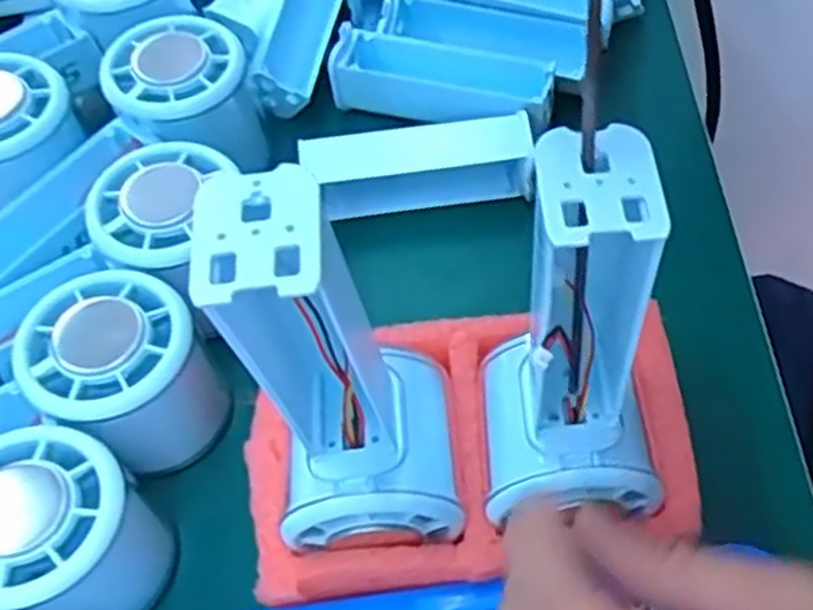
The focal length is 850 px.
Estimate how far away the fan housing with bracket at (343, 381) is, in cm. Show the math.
Edges: (256, 173), (397, 541)
Actual span ≈ 10.5 cm
Span in pixels = √((397 − 256)² + (541 − 173)²) = 394 px
Depth = focal length × actual span / span in pixels = 850 × 10.5 / 394 = 22.7 cm
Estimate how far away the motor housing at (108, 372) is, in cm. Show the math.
Edges: (34, 306), (224, 428)
Actual span ≈ 8.1 cm
Span in pixels = √((224 − 34)² + (428 − 306)²) = 226 px
Depth = focal length × actual span / span in pixels = 850 × 8.1 / 226 = 30.5 cm
